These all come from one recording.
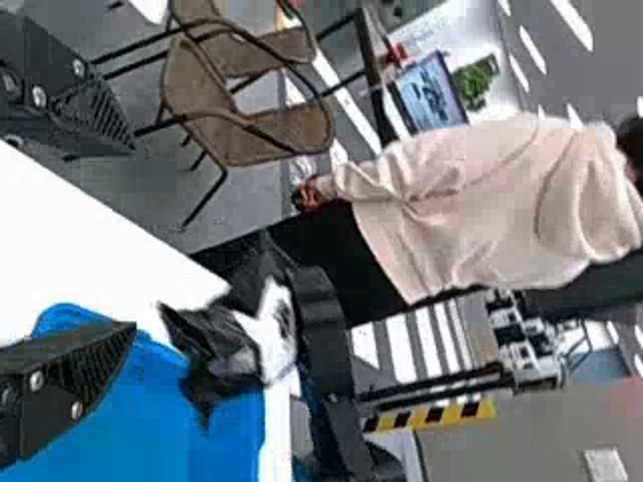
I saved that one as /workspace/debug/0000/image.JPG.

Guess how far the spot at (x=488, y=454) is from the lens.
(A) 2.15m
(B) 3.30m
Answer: A
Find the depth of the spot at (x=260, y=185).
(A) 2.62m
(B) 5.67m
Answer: A
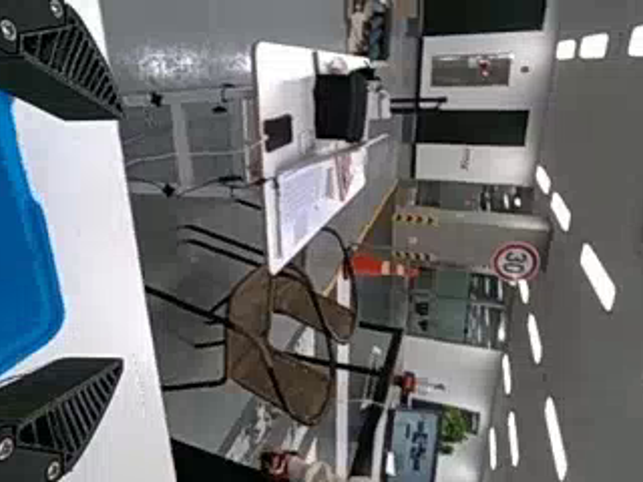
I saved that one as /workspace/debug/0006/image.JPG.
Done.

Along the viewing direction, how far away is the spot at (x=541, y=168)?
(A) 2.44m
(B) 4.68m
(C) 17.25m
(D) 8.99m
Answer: D
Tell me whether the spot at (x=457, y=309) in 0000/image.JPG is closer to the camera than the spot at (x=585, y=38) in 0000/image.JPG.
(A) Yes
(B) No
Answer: B
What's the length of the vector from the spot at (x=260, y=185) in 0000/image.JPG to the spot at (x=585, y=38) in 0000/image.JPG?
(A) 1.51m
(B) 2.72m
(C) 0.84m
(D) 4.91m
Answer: D
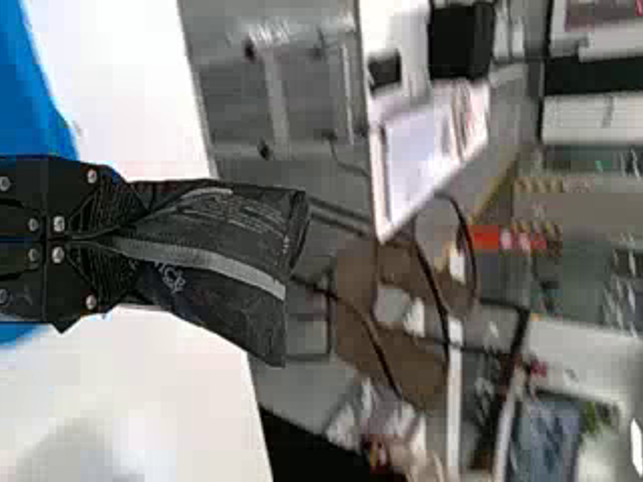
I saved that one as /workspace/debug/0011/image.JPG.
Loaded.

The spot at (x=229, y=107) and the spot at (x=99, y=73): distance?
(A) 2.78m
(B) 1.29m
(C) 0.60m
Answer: B
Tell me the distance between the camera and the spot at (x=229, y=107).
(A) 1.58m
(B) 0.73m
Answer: A
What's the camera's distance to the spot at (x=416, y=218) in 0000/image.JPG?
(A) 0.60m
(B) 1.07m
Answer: B
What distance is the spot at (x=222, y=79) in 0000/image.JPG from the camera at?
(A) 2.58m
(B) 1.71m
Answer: B
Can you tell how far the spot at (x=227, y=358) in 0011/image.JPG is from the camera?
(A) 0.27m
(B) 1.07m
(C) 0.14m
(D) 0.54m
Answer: D
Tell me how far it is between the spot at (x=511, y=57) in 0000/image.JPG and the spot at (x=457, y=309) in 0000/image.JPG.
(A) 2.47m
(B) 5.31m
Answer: B
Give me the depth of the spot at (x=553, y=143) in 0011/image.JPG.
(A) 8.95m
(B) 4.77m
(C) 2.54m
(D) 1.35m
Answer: A
